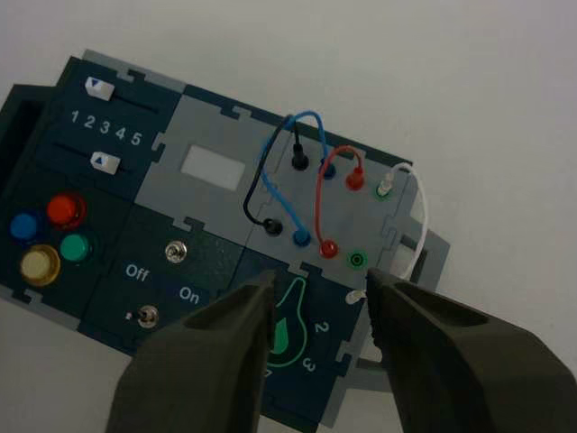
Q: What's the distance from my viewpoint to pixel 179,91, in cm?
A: ~32.4 cm
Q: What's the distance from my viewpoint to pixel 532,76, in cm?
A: ~38.3 cm
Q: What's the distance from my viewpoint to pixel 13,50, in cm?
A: ~44.0 cm
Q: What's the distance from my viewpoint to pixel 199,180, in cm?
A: ~31.1 cm
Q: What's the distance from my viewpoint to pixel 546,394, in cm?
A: ~6.8 cm
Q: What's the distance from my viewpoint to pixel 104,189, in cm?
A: ~31.7 cm
